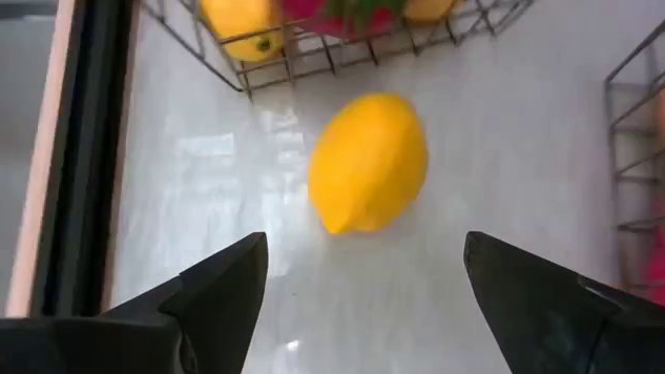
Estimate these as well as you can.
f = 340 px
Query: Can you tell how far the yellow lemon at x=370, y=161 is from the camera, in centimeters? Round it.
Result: The depth is 14 centimeters.
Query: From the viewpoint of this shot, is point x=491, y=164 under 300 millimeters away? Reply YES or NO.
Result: YES
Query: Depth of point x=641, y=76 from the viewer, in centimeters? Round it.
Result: Somewhere near 20 centimeters.
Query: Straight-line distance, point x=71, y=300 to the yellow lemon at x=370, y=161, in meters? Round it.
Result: Roughly 0.15 meters.
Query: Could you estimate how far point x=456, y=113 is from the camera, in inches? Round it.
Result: Approximately 8 inches.
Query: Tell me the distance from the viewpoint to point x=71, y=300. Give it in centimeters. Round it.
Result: Depth: 16 centimeters.
